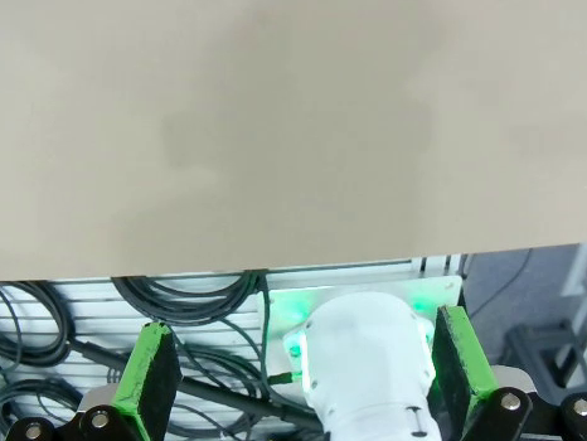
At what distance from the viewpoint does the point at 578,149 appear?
0.905ft

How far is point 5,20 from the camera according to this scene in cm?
21.4

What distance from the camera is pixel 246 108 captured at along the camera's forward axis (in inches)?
10.08

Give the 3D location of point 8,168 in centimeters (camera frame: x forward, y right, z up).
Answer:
(26.7, -19.3, 3.6)

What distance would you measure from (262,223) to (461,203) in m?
0.135

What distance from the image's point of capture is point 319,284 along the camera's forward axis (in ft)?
1.696

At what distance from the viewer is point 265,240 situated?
307mm

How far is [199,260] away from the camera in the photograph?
31.4cm

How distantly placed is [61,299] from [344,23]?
47.9 cm

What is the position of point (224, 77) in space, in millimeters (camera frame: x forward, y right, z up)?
(245, -38, 80)

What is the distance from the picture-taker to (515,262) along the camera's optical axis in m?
1.525

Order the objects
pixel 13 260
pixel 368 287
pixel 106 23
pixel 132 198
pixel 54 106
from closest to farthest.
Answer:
pixel 106 23, pixel 54 106, pixel 132 198, pixel 13 260, pixel 368 287

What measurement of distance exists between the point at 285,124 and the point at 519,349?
1.807m

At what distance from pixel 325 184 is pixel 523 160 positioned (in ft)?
0.446

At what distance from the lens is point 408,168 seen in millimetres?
281

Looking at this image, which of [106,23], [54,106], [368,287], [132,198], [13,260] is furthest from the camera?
[368,287]

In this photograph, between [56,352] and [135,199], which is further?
[56,352]

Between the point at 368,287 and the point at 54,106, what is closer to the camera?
the point at 54,106

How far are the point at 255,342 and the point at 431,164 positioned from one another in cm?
37.2

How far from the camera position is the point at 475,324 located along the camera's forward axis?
5.491 ft

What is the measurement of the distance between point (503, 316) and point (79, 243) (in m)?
1.729

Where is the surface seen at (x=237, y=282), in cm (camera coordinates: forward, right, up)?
(50.6, -6.3, -7.0)

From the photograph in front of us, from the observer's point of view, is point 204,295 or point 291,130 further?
point 204,295
